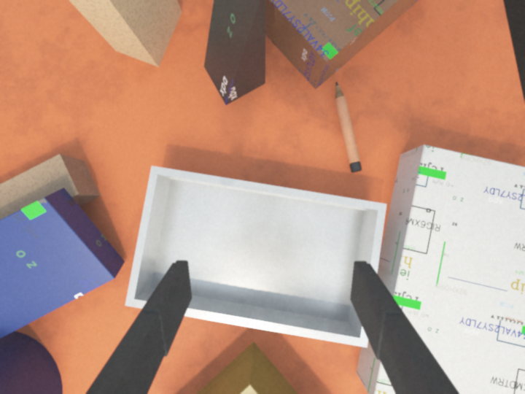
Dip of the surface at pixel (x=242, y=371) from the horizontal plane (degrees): 90
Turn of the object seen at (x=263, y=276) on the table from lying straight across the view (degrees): 9
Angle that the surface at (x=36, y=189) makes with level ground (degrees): 0
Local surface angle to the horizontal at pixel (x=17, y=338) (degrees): 90
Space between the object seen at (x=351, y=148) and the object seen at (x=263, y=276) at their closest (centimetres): 2.6
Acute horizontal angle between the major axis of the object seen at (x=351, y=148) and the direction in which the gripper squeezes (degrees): 79
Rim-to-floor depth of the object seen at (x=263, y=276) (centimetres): 2.9
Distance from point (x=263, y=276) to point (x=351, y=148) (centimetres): 13.9
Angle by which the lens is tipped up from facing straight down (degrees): 3
